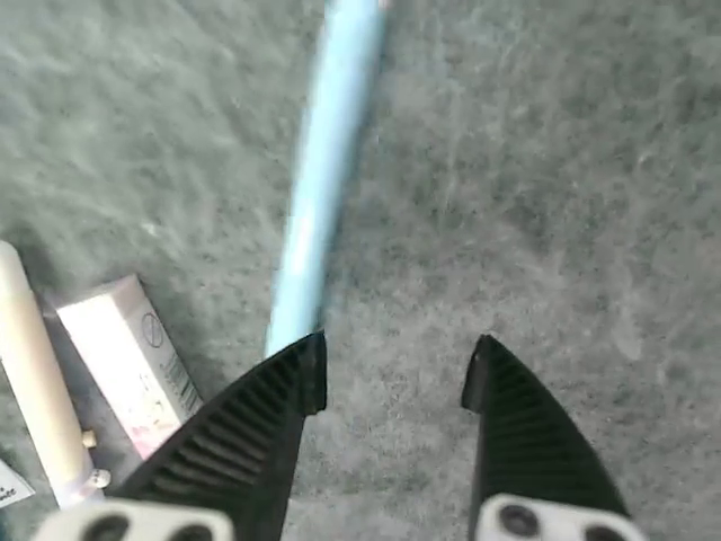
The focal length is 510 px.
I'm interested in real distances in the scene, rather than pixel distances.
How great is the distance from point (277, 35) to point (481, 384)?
93 mm

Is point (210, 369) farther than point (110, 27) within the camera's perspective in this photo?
Yes

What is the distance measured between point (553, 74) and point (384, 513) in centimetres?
14.0

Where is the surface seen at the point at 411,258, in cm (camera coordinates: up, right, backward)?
(0.3, 1.1, -13.8)

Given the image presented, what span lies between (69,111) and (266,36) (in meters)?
0.052

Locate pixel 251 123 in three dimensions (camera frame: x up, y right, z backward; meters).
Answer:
(0.036, -0.030, -0.125)

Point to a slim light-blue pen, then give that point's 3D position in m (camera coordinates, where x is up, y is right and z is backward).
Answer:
(328, 169), at (0.026, -0.011, -0.129)

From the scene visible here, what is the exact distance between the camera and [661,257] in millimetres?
137

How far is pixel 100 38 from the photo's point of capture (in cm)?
11.9

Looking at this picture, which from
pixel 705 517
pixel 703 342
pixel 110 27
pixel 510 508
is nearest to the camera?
pixel 510 508

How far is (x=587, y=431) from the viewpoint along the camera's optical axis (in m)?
0.157

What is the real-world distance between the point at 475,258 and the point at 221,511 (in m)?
0.089

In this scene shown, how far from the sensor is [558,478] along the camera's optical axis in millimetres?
83

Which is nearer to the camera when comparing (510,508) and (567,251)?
(510,508)

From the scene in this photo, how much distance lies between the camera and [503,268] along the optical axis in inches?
5.48

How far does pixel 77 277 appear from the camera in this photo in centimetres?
13.9

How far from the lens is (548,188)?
5.17 inches

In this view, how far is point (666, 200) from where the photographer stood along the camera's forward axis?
0.132 m
